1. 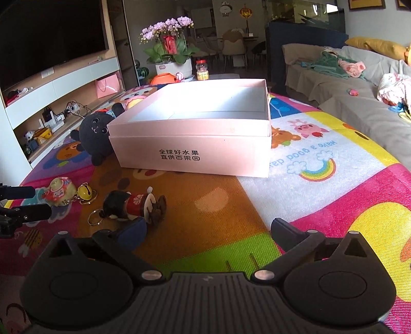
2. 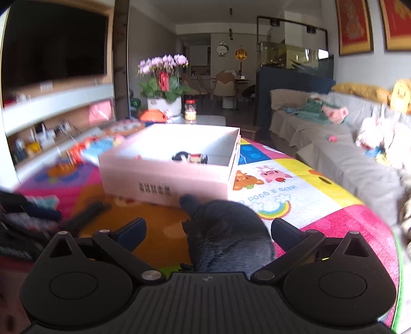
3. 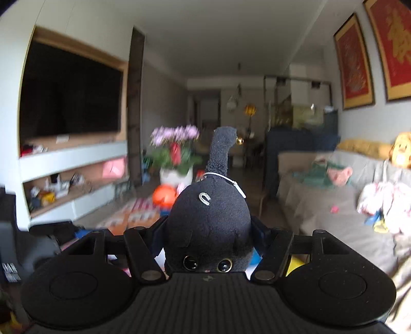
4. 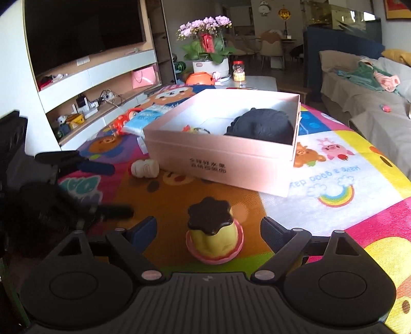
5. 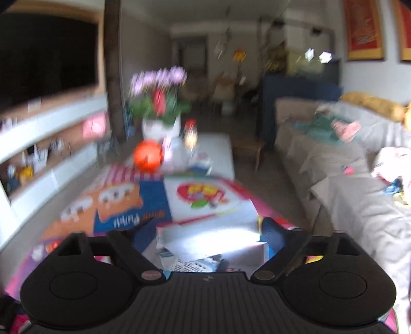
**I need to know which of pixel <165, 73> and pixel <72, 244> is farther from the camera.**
pixel <165, 73>

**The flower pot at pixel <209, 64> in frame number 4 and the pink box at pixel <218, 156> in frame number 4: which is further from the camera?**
flower pot

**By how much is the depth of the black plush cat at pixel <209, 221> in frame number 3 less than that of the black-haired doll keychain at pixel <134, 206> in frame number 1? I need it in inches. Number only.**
2.0

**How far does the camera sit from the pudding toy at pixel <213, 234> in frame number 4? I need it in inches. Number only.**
5.4

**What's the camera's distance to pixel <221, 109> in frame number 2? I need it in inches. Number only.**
158.6

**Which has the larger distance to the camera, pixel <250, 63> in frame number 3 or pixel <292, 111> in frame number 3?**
pixel <250, 63> in frame number 3

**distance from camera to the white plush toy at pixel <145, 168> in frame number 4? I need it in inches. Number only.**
10.1

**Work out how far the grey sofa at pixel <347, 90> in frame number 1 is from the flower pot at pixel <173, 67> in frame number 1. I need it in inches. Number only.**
40.9

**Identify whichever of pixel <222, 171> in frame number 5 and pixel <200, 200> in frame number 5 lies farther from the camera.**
pixel <222, 171> in frame number 5

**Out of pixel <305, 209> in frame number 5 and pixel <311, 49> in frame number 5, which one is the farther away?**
pixel <311, 49> in frame number 5

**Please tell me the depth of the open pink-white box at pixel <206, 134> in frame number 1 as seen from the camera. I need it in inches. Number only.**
7.4

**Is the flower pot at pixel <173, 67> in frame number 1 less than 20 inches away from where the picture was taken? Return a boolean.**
false

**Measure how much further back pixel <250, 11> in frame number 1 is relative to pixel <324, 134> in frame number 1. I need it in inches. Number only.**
128.8

